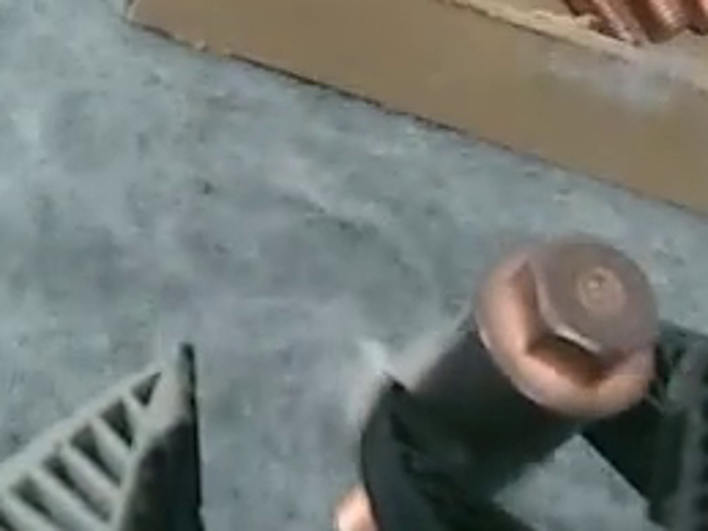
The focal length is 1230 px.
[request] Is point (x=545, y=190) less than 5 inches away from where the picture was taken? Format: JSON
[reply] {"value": false}
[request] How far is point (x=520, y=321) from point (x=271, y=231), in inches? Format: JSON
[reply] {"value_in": 3.7}
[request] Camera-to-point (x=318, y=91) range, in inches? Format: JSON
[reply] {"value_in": 9.7}
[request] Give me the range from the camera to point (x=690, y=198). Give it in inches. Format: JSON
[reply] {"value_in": 10.6}
